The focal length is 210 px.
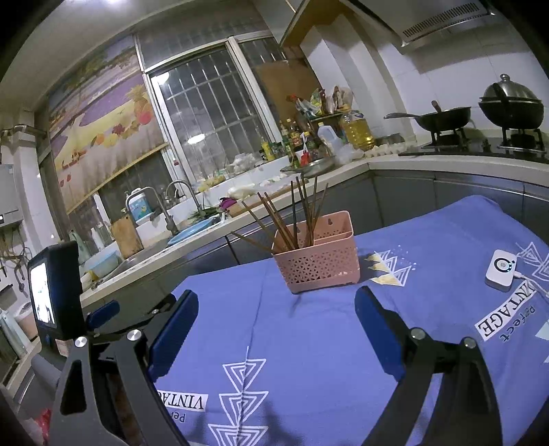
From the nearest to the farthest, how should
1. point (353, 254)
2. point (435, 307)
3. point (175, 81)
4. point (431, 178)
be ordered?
1. point (435, 307)
2. point (353, 254)
3. point (431, 178)
4. point (175, 81)

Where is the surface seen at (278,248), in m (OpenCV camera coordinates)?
(0.007, 0.028, 0.437)

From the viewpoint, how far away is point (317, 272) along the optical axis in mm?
401

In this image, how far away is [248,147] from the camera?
1487mm

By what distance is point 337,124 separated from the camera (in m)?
1.182

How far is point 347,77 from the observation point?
1016mm

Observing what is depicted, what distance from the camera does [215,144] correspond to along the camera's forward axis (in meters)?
1.421

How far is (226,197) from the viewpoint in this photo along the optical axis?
120.6cm

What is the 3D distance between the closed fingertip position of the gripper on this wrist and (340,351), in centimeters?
21.7

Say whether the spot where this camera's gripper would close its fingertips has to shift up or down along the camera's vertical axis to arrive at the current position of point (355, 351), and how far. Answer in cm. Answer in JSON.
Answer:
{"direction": "down", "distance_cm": 13.3}

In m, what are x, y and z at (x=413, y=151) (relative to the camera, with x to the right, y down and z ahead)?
(0.589, -0.357, 0.711)

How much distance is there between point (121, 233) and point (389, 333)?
1.541 m

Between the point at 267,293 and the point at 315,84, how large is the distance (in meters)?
1.593

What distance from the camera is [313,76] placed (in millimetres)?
1309

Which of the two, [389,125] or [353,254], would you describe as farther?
[389,125]

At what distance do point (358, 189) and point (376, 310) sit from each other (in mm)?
942

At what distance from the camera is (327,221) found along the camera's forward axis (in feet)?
1.453

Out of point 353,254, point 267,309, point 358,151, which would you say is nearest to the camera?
point 353,254

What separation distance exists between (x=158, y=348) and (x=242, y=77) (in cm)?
171.9

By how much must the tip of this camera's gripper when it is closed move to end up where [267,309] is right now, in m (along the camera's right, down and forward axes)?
(-0.017, 0.120, 0.293)

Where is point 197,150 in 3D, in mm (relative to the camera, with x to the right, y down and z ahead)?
(-566, -616, 1388)

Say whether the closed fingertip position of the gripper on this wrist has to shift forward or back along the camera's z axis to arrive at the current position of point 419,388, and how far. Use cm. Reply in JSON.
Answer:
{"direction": "back", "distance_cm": 8.5}

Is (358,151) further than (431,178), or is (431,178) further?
(358,151)

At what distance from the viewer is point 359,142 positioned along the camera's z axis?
1.071 meters

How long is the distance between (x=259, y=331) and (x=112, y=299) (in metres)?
0.866

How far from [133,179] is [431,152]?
1.702 metres
